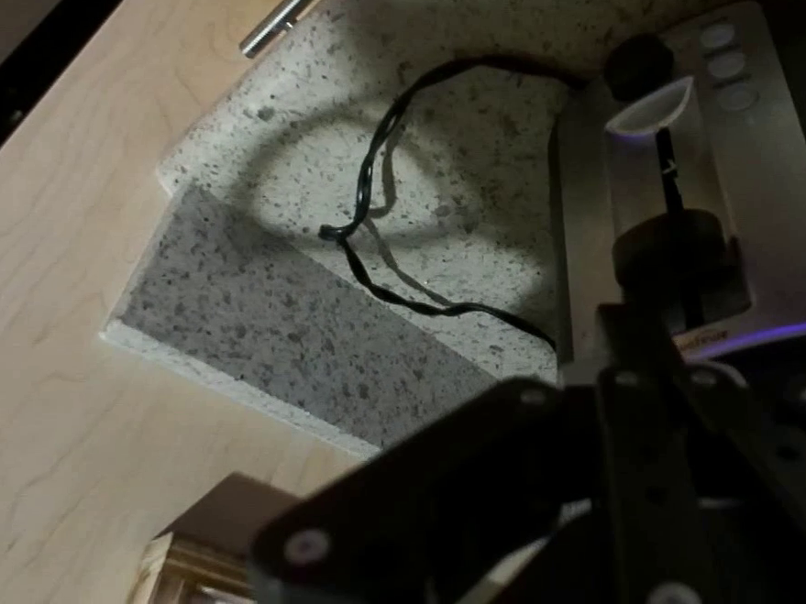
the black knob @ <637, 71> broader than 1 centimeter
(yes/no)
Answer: Yes.
